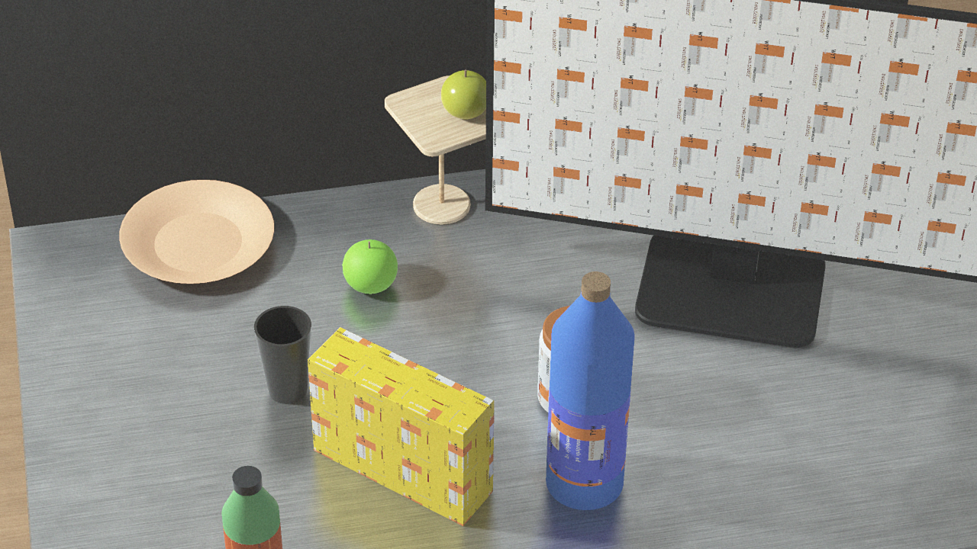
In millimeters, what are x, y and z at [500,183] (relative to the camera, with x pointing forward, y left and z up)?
(2677, -14, 110)

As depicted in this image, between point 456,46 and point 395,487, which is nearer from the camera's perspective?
point 395,487

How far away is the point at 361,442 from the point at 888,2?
29.61 inches

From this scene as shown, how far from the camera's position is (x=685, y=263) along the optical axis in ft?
9.001

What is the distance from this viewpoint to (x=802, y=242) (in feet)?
8.666

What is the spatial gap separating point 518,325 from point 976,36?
65.2cm

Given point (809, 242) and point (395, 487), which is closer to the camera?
point (395, 487)

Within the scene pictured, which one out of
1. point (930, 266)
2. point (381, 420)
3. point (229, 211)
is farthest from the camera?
point (229, 211)

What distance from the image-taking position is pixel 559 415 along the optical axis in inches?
93.75

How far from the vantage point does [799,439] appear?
2.544 metres

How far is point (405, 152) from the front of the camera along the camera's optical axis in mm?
3135

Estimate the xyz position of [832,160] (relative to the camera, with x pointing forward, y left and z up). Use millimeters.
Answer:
(2547, -396, 131)

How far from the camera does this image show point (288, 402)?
2576 mm

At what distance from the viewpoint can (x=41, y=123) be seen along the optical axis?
297.3 cm

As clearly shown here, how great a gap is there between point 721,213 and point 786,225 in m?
0.078

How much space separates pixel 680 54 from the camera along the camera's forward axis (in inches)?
97.99

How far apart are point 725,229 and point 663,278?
4.54 inches
